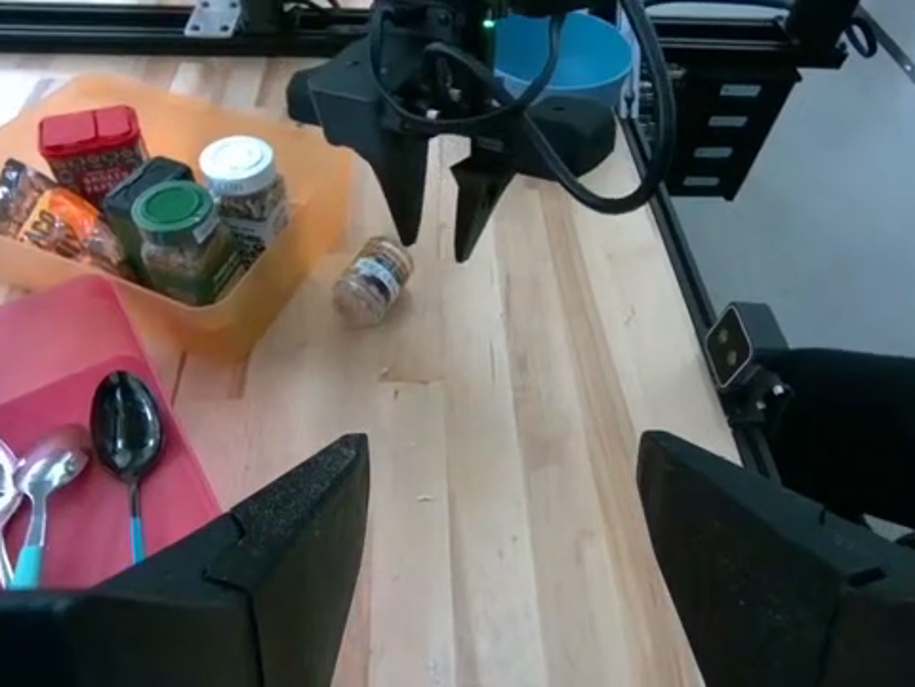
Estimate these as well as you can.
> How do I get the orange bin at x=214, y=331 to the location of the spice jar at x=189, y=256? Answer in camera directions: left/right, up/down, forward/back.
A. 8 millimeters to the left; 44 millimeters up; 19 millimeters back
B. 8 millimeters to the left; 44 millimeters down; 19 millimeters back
A.
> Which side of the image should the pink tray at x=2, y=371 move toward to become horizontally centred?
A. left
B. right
B.
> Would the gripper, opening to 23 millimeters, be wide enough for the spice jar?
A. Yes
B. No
B.
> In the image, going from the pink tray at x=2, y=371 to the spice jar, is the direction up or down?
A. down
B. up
B.
